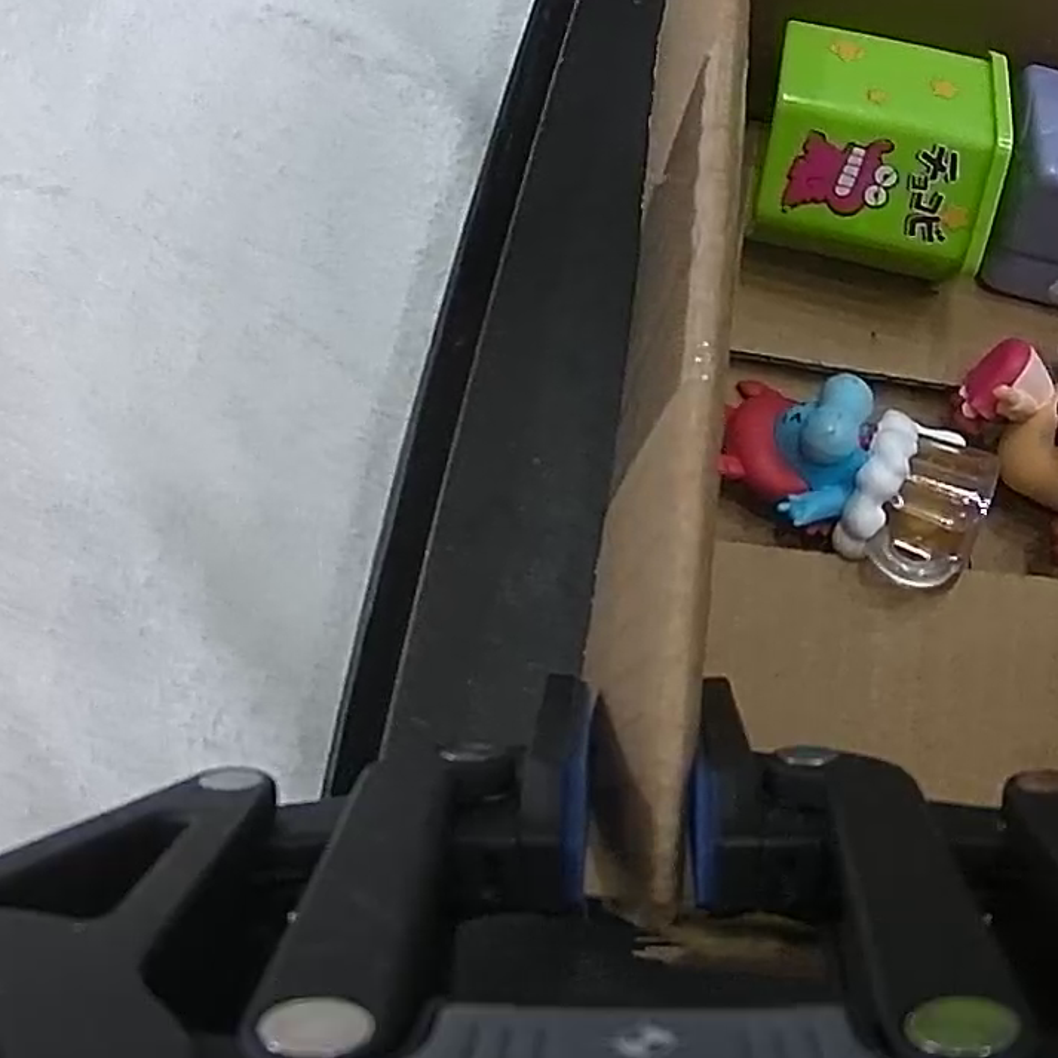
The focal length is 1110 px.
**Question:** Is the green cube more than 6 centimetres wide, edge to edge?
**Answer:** No.

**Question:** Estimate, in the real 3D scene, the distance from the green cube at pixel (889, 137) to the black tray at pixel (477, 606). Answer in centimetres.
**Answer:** 12.1 centimetres.

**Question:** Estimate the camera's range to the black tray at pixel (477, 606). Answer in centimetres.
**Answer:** 21.2 centimetres.

